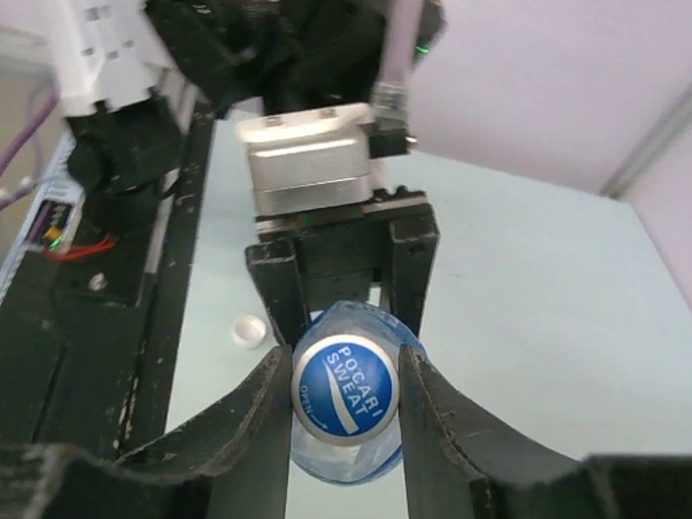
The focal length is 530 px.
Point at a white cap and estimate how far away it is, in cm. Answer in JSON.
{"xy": [247, 330], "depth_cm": 50.0}
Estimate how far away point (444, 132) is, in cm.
84.2
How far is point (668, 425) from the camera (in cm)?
59.9
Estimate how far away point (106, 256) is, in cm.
50.1
